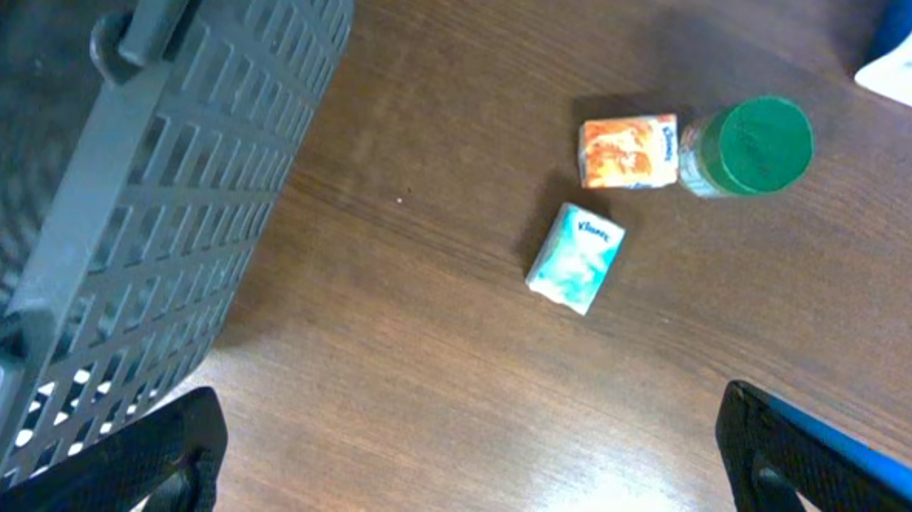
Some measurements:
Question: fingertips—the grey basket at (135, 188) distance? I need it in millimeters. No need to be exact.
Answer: 164

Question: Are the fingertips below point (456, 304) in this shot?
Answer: yes

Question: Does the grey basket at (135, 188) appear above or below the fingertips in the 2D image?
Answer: above

